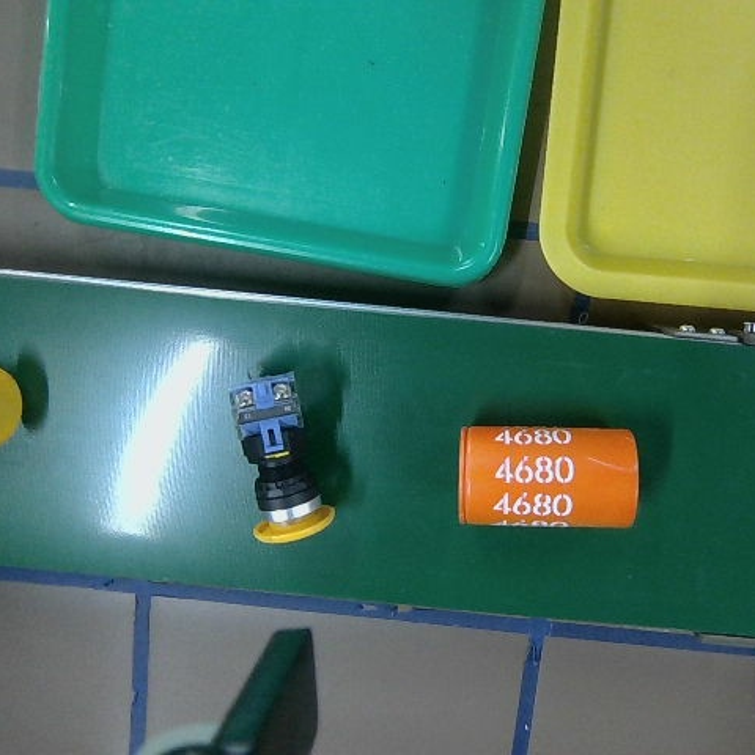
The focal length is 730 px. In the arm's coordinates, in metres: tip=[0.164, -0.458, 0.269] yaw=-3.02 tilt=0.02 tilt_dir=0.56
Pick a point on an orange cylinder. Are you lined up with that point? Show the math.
Orange cylinder: at (526, 475)
Spot straight below the gripper: (513, 471)
Gap right in the image ~ 0.006 m
Gap up in the image ~ -0.002 m
Image right, in the arm's axes = (cos(yaw), sin(yaw)) = (cos(-3.02), sin(-3.02)) = (-0.993, -0.121)
Image up, in the arm's axes = (-sin(yaw), cos(yaw)) = (0.121, -0.993)
Move = gap right * image right + gap up * image up = 0.006 * (-0.993, -0.121) + (-0.002) * (0.121, -0.993) = (-0.006, 0.001) m
New position = tip + move = (0.164, -0.458) + (-0.006, 0.001) = (0.158, -0.457) m
Length of the move = sqrt((-0.006)**2 + 0.001**2) = 0.006 m
Lined up (within 0.02 m)? 0.006 < 0.02, so yes
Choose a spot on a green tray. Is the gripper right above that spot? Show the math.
Green tray: at (343, 134)
Spot straight below the gripper: (513, 471)
Gap right in the image ~ -0.089 m
Gap up in the image ~ 0.169 m
Image right, in the arm's axes = (cos(yaw), sin(yaw)) = (cos(-3.02), sin(-3.02)) = (-0.993, -0.121)
Image up, in the arm's axes = (-sin(yaw), cos(yaw)) = (0.121, -0.993)
Move = gap right * image right + gap up * image up = -0.089 * (-0.993, -0.121) + 0.169 * (0.121, -0.993) = (0.109, -0.157) m
New position = tip + move = (0.164, -0.458) + (0.109, -0.157) = (0.273, -0.615) m
Length of the move = sqrt(0.109**2 + (-0.157)**2) = 0.191 m
Lined up (within 0.02 m)? 0.191 >= 0.02, so no
